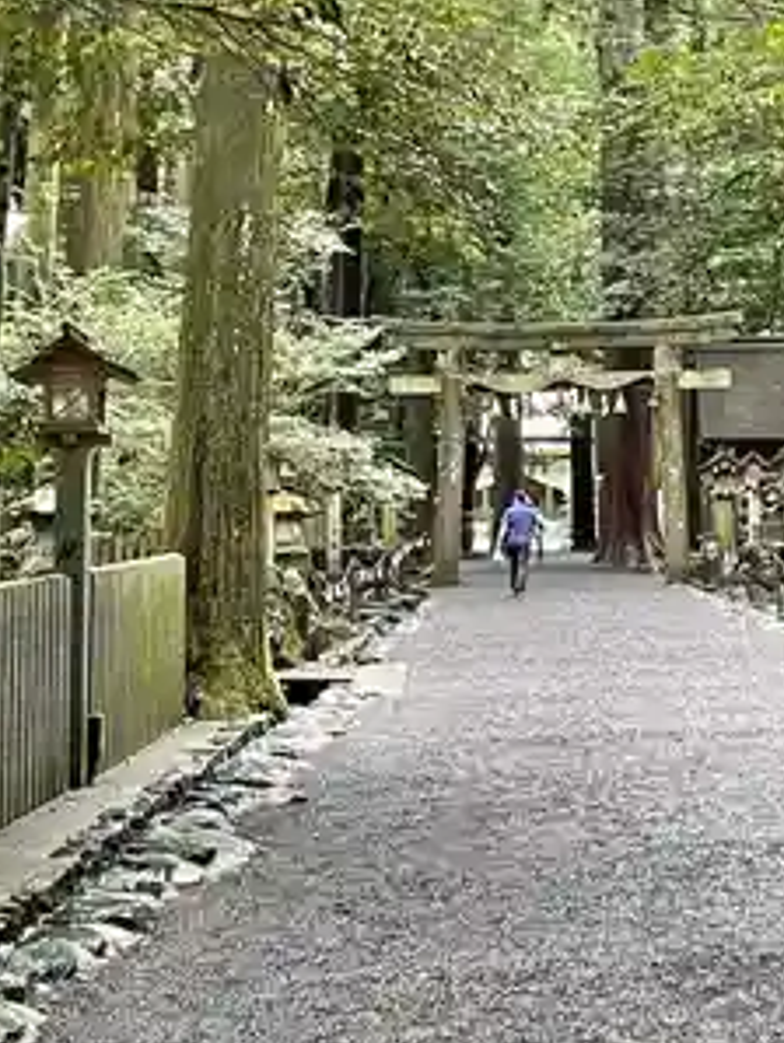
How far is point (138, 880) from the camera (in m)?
5.988
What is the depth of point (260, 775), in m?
8.539
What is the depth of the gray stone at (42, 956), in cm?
484.0
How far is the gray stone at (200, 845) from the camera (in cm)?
663.5
